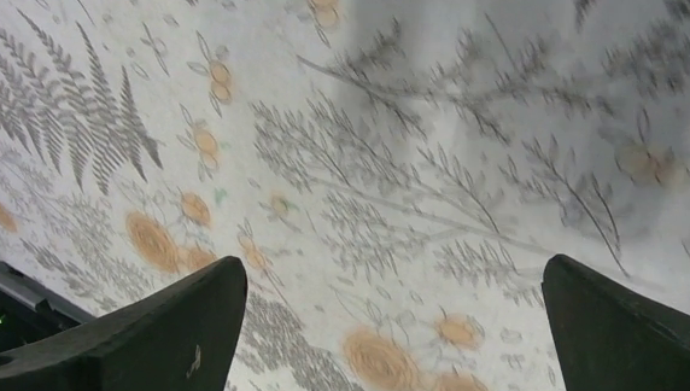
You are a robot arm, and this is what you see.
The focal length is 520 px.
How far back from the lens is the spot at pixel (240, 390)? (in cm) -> 33.7 centimeters
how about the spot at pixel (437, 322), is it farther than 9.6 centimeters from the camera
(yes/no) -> yes
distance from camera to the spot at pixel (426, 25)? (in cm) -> 15.0 centimeters
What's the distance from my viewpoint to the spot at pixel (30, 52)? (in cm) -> 27.3 centimeters
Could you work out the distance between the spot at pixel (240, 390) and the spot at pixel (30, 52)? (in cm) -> 22.3 centimeters
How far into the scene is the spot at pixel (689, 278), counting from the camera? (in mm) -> 141 millimeters
